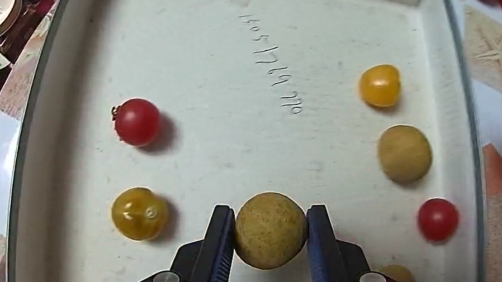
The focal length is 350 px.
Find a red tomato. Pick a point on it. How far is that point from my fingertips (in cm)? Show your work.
Where the fingertips would meet: at (269, 216), depth ≈ 13.1 cm
Red tomato: at (138, 119), depth ≈ 14.4 cm
Ahead = object depth - fingertip depth = 14.4 - 13.1 = 1.3 cm
Right of the fingertips ≈ -5.8 cm
Down from the fingertips ≈ -3.8 cm
Straight-line distance = sqrt(ahead^2 + right^2 + down^2) = sqrt(1.3^2 + (-5.8)^2 + (-3.8)^2) = 7.1 cm
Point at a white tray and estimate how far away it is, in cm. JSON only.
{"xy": [169, 21], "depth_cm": 18.0}
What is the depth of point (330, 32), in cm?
18.8
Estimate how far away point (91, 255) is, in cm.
14.0
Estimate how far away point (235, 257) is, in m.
0.148
